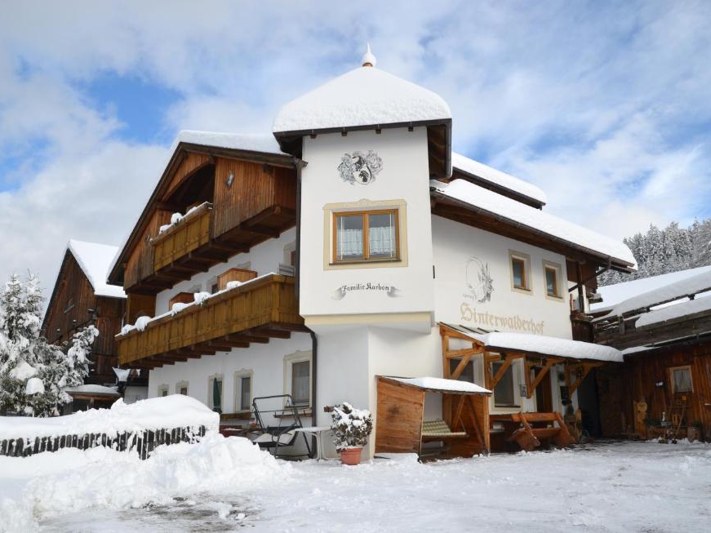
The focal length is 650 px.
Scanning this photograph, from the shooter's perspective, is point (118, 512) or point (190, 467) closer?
point (118, 512)

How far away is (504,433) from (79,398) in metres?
20.3

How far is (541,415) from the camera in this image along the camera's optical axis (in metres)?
16.9

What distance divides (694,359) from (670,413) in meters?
1.72

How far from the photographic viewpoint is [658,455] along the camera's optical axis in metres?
14.1

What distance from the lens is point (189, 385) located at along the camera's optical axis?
22.9 metres

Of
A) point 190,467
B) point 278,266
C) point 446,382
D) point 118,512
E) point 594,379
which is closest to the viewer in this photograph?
point 118,512

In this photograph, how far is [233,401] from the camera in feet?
65.2

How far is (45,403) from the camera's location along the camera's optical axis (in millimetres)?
26389

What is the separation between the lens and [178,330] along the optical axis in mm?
20606

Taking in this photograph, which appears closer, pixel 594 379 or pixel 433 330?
pixel 433 330

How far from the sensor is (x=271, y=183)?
17154 mm

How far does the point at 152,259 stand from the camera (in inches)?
965

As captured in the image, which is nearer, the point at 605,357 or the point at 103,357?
the point at 605,357

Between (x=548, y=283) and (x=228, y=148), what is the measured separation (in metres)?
11.0

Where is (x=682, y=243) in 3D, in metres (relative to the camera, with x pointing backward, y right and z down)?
(-71.97, 35.38, -2.48)

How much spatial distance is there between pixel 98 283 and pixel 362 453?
22762 mm

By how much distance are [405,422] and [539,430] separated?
172 inches

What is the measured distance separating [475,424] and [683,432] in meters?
7.02

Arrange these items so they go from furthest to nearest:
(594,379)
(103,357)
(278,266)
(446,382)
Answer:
(103,357), (594,379), (278,266), (446,382)

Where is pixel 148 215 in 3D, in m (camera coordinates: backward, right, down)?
(-25.28, -8.10, -1.98)

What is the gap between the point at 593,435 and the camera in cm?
2160

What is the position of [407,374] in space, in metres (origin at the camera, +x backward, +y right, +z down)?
(-16.01, 1.27, 2.63)
